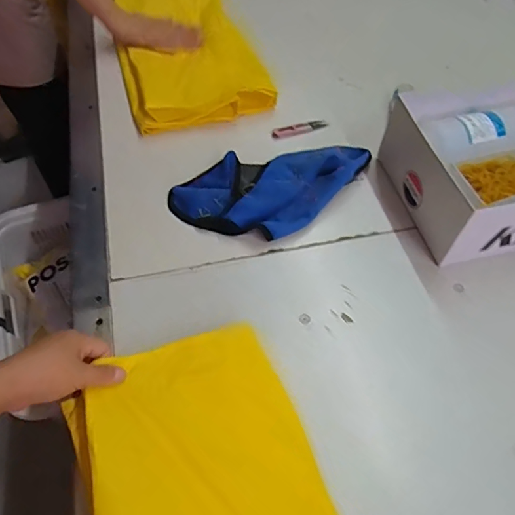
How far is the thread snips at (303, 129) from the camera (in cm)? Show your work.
Edge pixels: (270, 135), (327, 122)
True size ≈ 10.2 cm
Size in the image = √((327 - 270)² + (135 - 122)²) = 58 px
Focal length ≈ 460 px
Distance = focal length × true size / size in the image = 460 × 10.2 / 58 = 80.9 cm
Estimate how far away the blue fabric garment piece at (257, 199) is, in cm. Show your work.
Edge pixels: (169, 190), (352, 180)
True size ≈ 27.9 cm
Size in the image = √((352 - 169)² + (190 - 180)²) = 183 px
Distance = focal length × true size / size in the image = 460 × 27.9 / 183 = 70.1 cm
